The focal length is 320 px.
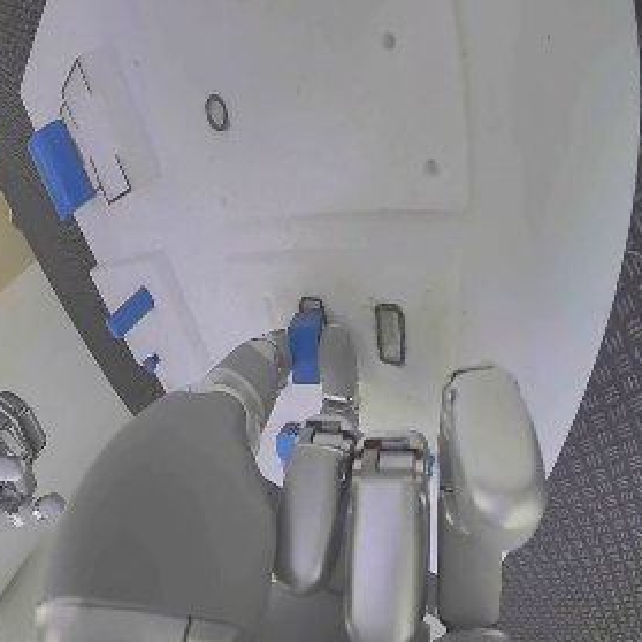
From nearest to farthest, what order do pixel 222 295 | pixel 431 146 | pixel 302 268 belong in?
pixel 431 146 < pixel 302 268 < pixel 222 295

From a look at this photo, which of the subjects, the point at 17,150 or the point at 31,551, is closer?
the point at 17,150

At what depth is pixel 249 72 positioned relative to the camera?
100mm

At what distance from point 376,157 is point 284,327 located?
0.09m

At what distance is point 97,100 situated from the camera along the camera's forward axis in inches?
4.94

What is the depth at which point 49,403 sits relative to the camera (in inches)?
41.35

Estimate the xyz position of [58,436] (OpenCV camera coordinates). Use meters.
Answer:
(-1.231, 0.382, 1.086)

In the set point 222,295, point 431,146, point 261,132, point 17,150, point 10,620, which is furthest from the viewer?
point 10,620

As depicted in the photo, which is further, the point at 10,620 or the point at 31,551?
the point at 31,551

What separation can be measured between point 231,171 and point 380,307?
0.247 feet

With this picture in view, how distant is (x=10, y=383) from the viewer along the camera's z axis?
87.9 cm

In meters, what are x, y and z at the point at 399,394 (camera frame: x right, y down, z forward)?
(0.036, 0.025, 0.139)

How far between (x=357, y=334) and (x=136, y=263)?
0.548 feet

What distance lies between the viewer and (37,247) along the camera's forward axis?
39.1 cm

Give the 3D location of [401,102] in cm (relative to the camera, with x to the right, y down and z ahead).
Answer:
(2.4, -5.0, 8.3)

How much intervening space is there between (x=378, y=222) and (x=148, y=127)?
0.13 metres

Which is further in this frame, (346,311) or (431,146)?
(346,311)

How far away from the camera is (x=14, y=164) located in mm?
281

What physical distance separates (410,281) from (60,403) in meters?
1.61

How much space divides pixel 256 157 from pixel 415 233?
62 mm

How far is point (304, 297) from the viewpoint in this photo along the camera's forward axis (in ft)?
0.46

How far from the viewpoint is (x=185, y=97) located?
12.1 cm

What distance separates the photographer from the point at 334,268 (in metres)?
0.13
